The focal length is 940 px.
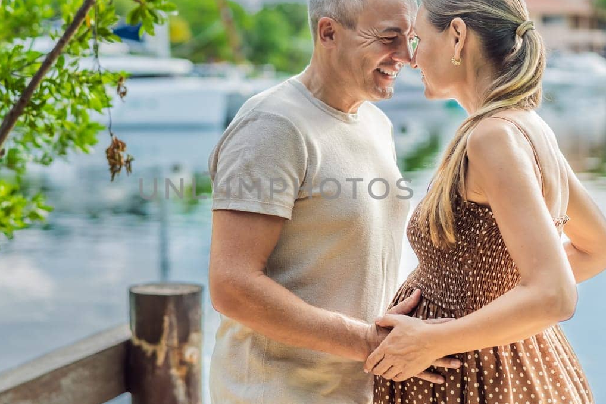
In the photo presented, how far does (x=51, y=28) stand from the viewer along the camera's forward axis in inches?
95.5

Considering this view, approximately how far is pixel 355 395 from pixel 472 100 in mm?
517

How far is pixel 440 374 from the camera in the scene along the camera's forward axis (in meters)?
1.46

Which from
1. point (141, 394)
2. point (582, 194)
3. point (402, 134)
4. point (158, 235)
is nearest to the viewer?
point (582, 194)

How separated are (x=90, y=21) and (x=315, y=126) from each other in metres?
0.64

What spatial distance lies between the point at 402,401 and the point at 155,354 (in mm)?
1130

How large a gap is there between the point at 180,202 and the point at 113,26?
11462 mm

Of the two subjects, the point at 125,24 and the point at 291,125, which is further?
the point at 125,24

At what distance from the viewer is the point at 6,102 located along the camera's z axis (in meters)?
1.87

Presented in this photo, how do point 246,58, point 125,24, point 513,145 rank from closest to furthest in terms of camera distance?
point 513,145, point 125,24, point 246,58

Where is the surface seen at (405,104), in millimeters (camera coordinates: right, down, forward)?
(3849, -3665, 35173)

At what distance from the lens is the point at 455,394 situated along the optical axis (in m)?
1.46

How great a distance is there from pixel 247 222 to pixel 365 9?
42cm

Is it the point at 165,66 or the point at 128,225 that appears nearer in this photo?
the point at 128,225

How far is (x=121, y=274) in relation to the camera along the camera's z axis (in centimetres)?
823

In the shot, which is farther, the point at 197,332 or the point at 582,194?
the point at 197,332

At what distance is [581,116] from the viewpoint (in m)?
32.9

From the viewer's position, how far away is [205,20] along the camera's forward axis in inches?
2551

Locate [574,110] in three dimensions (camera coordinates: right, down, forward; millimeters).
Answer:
(10203, -3456, 35501)

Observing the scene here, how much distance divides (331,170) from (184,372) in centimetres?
118

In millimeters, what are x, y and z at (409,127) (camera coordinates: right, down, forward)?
(3048, -2126, 26779)

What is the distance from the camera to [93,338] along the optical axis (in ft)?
8.29

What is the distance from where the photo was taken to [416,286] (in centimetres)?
155
